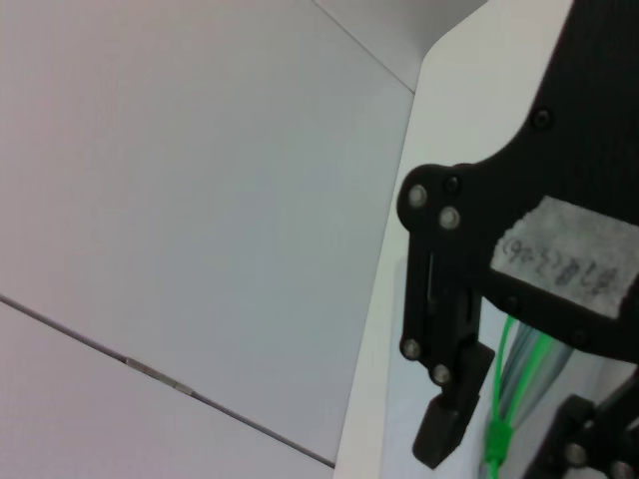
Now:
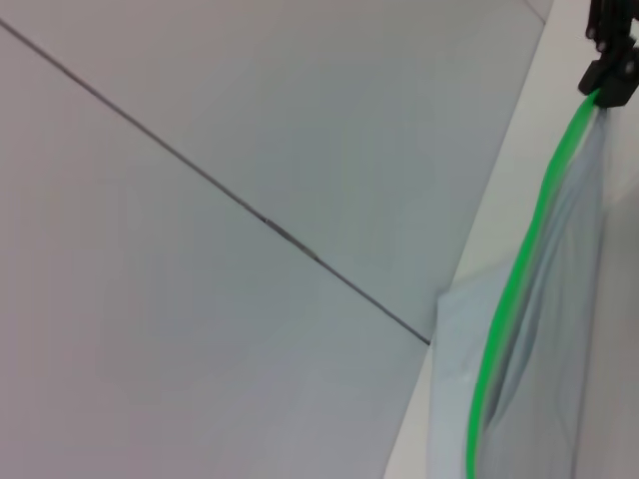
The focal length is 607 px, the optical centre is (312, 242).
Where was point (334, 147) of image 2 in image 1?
[203, 257]
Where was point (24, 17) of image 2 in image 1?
out of view
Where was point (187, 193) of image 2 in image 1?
[16, 347]
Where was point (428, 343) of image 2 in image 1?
[333, 466]
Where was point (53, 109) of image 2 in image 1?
out of view
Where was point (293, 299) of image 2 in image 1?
[166, 453]
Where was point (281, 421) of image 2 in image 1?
out of view
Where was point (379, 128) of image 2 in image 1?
[253, 228]
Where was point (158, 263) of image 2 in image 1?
out of view
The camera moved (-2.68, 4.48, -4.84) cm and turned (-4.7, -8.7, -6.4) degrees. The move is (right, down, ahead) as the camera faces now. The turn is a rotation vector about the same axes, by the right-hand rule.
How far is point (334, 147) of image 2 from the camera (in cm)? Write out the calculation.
Same point in image 1: (203, 257)
Lens distortion: small
Without the rotation = (203, 257) rotated by (4.7, 8.7, 6.4) degrees = (298, 200)
Parallax in y = 200 - 147 = 53 px
Pixels from centre = 200 - 242 = -42 px
Depth = (focal length × move down - pixels from centre × move ahead) / parallax = (607 × 4.48 - (-42) × (-4.84)) / 53 = (2719.36 - 203.28) / 53 = 2516.08 / 53 = 47.5 cm
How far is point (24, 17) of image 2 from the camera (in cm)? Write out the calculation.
Same point in image 1: out of view, so can't triangulate
Depth by eye ≈ 35.8 cm
